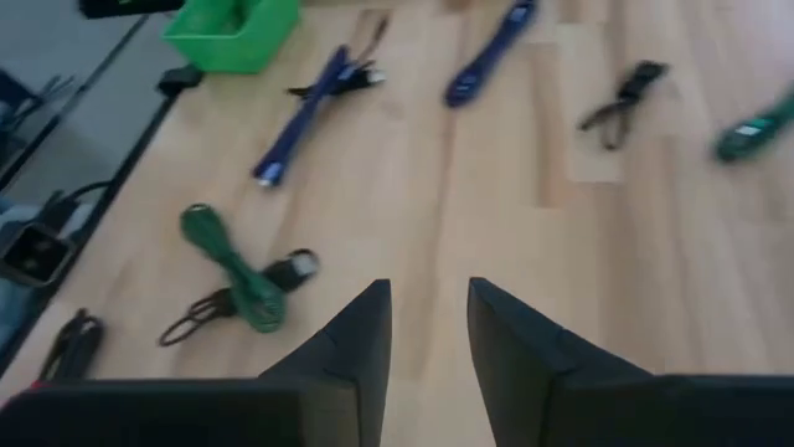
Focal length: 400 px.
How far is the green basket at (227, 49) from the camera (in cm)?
44.2
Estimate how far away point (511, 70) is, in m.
0.394
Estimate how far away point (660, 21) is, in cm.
39.1
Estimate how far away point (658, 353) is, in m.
0.240
